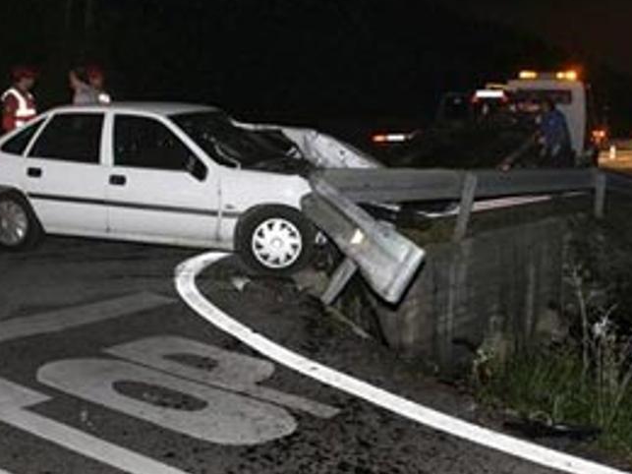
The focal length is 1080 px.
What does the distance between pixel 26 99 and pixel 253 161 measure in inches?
158

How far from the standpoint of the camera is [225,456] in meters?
4.83

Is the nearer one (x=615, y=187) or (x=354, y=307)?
(x=354, y=307)

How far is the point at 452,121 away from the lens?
16437mm

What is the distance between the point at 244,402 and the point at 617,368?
6.90ft

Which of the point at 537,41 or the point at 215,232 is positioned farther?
the point at 537,41

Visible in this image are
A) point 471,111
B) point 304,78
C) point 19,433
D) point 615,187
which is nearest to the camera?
point 19,433

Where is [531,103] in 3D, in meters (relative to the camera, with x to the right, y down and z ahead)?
(3.90, -2.41, 19.48)

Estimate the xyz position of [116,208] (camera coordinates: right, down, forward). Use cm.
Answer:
(-173, -24, 948)

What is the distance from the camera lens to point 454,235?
9051 mm

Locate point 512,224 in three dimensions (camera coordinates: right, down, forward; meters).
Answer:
(1.95, -0.12, 10.66)

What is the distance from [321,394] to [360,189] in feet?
8.74

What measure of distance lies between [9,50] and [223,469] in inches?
807

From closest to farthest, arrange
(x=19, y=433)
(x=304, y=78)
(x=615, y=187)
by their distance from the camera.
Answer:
(x=19, y=433) < (x=615, y=187) < (x=304, y=78)

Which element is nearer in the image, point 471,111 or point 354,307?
point 354,307

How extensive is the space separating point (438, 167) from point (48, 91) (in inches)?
395

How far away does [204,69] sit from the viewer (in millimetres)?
37215

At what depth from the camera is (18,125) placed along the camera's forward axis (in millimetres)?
11609

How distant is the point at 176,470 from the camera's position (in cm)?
466

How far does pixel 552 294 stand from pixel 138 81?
21.0m

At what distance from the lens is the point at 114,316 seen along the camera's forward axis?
7440 millimetres

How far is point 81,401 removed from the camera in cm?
555

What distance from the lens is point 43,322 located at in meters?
7.20
